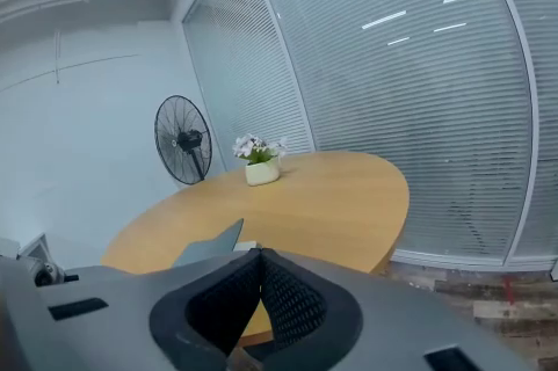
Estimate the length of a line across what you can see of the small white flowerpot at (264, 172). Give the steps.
Actual size ~ 12.1 cm
Edge pixels: (246, 177), (279, 168)
Size in pixels = sqrt((279 - 246)**2 + (177 - 168)**2) = 34 px
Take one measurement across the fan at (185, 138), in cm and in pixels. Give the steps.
Actual size ~ 46.9 cm
Edge pixels: (156, 146), (209, 133)
Size in pixels = sqrt((209 - 156)**2 + (146 - 133)**2) = 55 px
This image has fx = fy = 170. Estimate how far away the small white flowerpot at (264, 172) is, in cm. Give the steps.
Distance from the camera = focal length * actual size / size in pixels = 170 * 12.1 / 34 = 60.5 cm
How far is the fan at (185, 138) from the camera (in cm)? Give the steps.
Distance from the camera = focal length * actual size / size in pixels = 170 * 46.9 / 55 = 145.0 cm
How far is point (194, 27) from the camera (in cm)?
142.9
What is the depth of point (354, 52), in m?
0.68
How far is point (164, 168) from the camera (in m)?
1.59
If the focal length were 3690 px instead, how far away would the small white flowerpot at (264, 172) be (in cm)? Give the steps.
Distance from the camera = focal length * actual size / size in pixels = 3690 * 12.1 / 34 = 1313.2 cm
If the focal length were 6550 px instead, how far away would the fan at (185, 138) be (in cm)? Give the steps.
Distance from the camera = focal length * actual size / size in pixels = 6550 * 46.9 / 55 = 5585.4 cm
